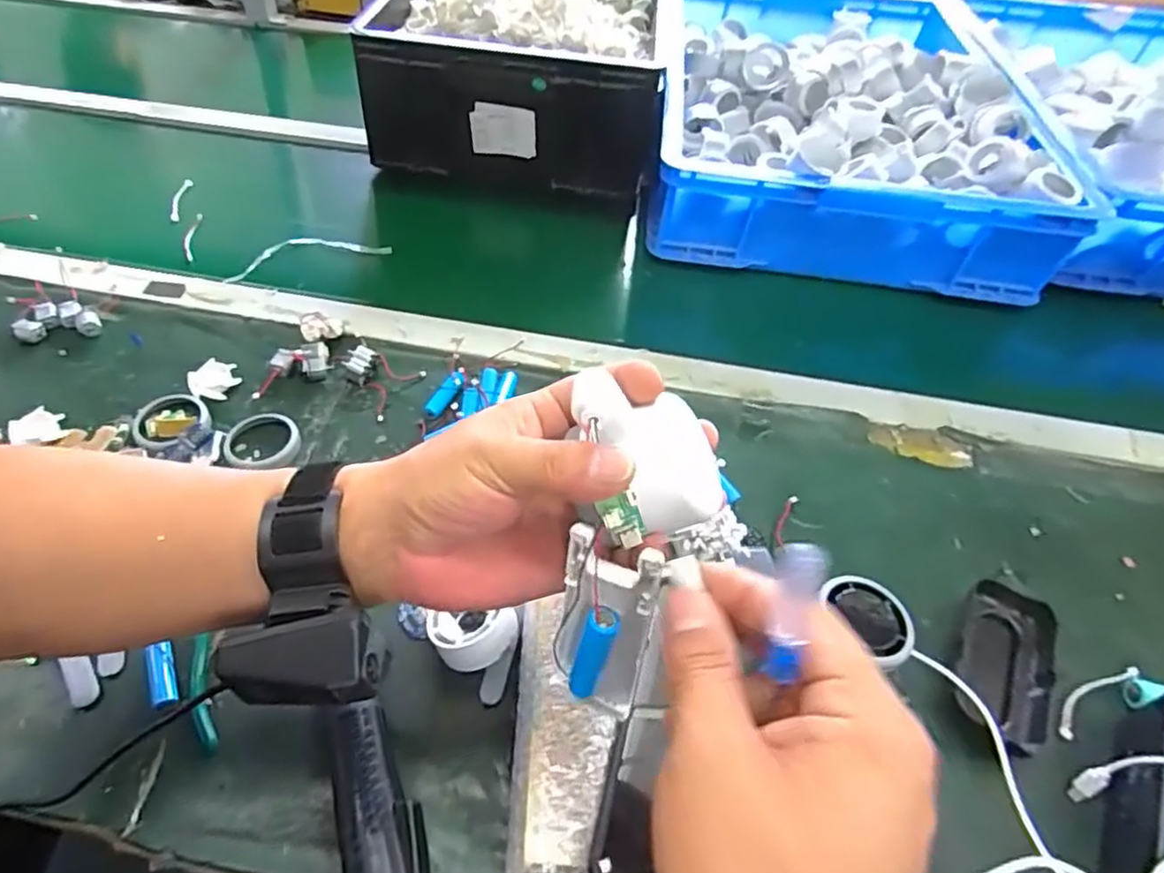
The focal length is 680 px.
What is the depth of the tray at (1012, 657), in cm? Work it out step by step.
Endpoints: (1032, 597), (1011, 754)
Actual span ≈ 10.4 cm
Apparent span = sqrt((1032 - 1011)^2 + (754 - 597)^2) = 158 px
Depth = focal length * actual span / apparent span = 680 * 10.4 / 158 = 44.8 cm
